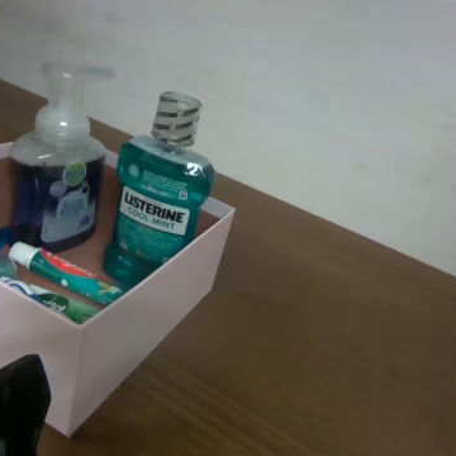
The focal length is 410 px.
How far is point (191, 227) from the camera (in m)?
0.34
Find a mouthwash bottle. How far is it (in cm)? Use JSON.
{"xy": [165, 172], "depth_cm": 31.0}
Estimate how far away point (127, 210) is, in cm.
33.8
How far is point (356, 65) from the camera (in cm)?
54.6
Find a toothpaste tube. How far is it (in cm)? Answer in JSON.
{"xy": [38, 260], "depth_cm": 34.4}
